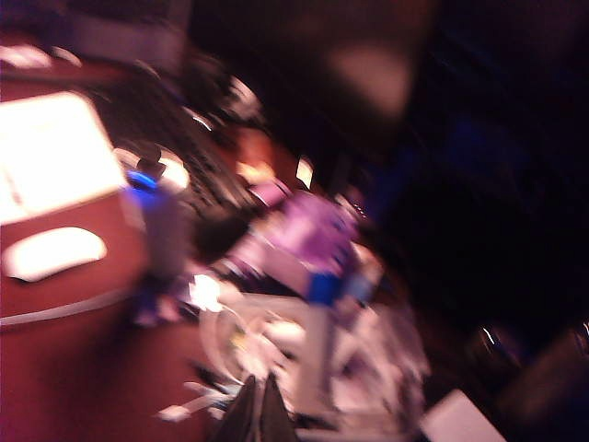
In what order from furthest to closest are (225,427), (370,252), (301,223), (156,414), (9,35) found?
(9,35), (370,252), (301,223), (156,414), (225,427)

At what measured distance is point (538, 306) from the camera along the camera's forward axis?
636 mm

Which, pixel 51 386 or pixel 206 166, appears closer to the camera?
pixel 51 386

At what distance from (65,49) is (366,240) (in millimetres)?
843

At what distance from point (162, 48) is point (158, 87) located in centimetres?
15.9

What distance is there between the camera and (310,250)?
57.3cm

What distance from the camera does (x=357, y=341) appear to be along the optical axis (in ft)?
1.600

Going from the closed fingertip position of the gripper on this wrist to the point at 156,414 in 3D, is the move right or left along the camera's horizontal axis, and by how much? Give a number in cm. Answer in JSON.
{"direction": "left", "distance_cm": 15.6}

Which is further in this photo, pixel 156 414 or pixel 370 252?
pixel 370 252

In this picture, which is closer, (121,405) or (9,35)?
(121,405)

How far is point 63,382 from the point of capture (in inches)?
19.64

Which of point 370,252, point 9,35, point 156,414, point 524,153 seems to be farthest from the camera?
point 9,35

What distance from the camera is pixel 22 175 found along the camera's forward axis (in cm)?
70.6

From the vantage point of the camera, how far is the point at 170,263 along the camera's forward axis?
582 millimetres

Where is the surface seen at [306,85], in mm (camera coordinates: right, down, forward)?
(12, -233, 725)

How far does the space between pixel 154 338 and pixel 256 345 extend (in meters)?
0.156

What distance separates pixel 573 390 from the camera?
0.428 meters

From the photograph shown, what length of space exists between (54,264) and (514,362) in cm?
62.3

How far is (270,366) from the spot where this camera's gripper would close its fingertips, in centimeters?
40.5

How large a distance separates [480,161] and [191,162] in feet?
1.854

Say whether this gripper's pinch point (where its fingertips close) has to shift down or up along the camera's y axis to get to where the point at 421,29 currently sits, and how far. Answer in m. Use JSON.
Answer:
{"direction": "up", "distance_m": 0.262}

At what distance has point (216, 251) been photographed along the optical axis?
651mm

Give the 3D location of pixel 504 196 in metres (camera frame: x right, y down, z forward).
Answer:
(0.389, -0.044, 0.799)

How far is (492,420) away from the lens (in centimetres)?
50.8

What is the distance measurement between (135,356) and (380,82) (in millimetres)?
483

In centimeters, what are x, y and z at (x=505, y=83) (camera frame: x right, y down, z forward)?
(41.5, -27.5, 84.8)

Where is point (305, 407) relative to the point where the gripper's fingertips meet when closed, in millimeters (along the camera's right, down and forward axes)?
(14, 158, 342)
